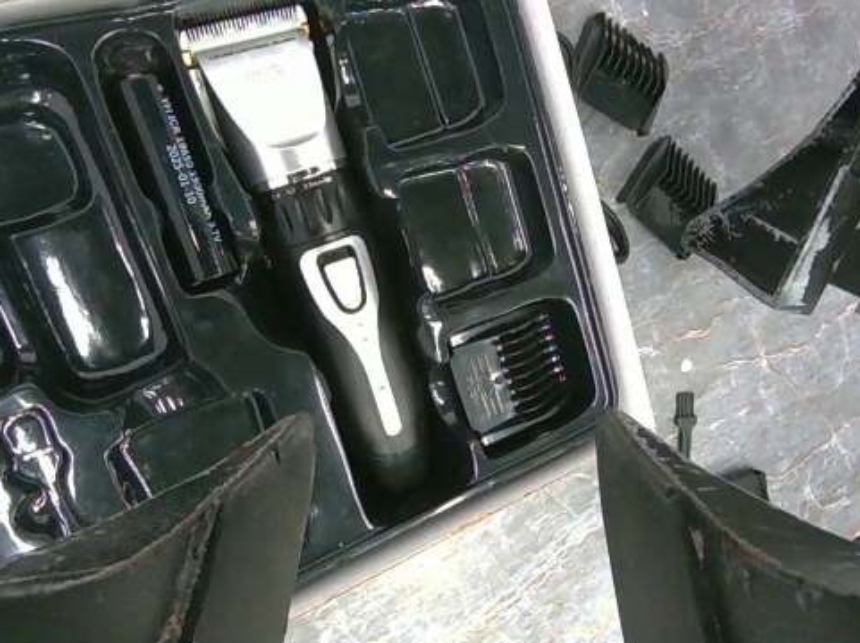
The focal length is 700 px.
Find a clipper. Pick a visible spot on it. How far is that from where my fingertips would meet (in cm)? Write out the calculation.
Where the fingertips would meet: at (454, 430), depth ≈ 14.9 cm
Clipper: at (251, 63), depth ≈ 23.4 cm
Ahead = object depth - fingertip depth = 23.4 - 14.9 = 8.5 cm
Right of the fingertips ≈ -6.9 cm
Down from the fingertips ≈ -11.3 cm
Total distance = √(ahead² + right² + down²) = √(8.5² + (-6.9)² + (-11.3)²) = 15.7 cm
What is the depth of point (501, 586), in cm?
34.1
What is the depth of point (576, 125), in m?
0.26
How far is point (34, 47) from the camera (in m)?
0.20
